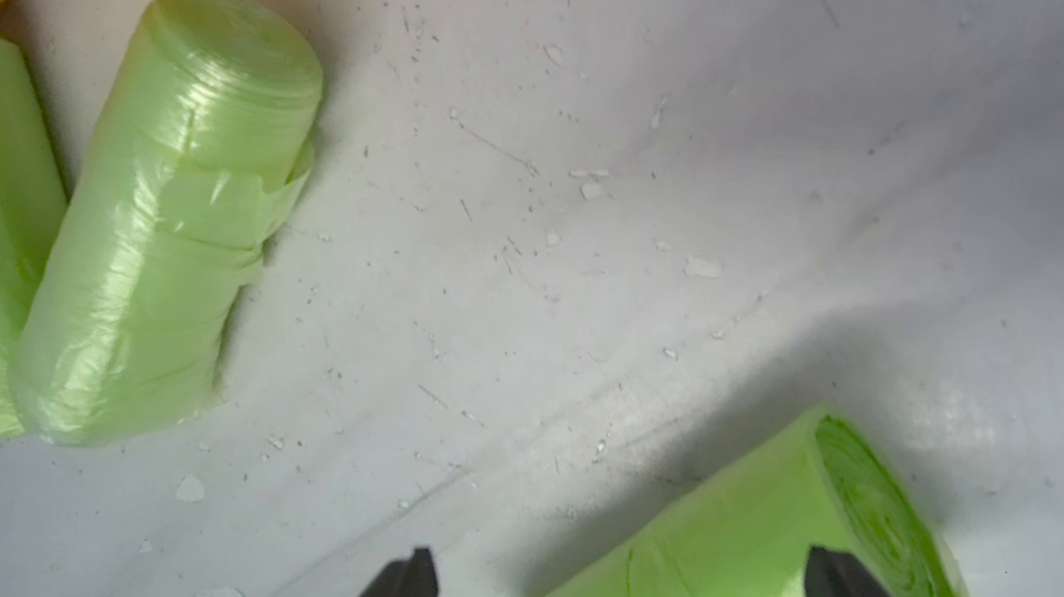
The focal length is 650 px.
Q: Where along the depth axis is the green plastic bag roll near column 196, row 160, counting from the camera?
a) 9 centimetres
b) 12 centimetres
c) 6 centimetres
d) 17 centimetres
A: d) 17 centimetres
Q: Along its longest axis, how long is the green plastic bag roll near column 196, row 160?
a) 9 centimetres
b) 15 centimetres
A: b) 15 centimetres
